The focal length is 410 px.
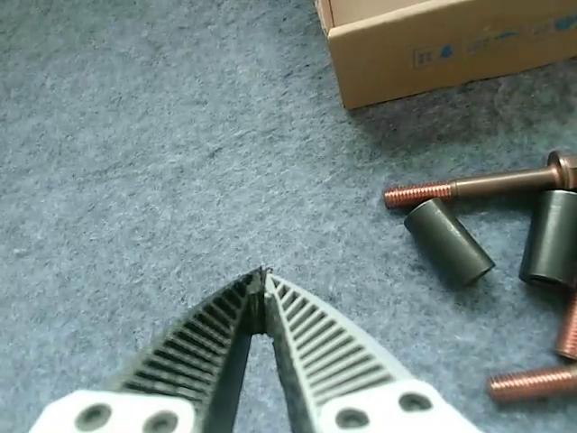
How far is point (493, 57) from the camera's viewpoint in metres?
0.171

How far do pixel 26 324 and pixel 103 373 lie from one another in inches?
2.25

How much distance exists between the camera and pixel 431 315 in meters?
0.162

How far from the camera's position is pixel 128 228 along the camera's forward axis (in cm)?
21.6

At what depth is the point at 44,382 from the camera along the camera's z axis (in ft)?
0.653

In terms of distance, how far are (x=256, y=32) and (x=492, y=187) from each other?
157 millimetres

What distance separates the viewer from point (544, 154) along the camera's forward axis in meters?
0.170

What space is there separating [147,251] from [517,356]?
0.170 m

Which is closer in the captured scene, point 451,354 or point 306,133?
point 451,354

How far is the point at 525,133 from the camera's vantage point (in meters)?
0.176

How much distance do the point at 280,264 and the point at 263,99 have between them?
9.2 centimetres

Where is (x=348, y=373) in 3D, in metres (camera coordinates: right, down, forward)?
(0.013, 0.033, 0.087)

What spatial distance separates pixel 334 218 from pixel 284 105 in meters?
0.070

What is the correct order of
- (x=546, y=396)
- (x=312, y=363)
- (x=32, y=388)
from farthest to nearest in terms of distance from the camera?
1. (x=32, y=388)
2. (x=546, y=396)
3. (x=312, y=363)

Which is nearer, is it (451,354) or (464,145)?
(451,354)

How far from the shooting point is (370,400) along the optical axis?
0.250ft

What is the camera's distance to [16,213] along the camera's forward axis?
24.2 cm

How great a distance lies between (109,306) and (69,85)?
0.509 feet

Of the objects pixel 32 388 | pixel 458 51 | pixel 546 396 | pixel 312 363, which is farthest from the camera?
pixel 32 388

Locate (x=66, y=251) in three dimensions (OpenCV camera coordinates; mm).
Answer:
(-121, 19, 222)

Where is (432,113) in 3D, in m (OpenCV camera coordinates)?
(0.067, -0.048, 0.190)

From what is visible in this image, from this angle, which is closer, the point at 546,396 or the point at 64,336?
the point at 546,396

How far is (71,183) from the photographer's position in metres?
0.238
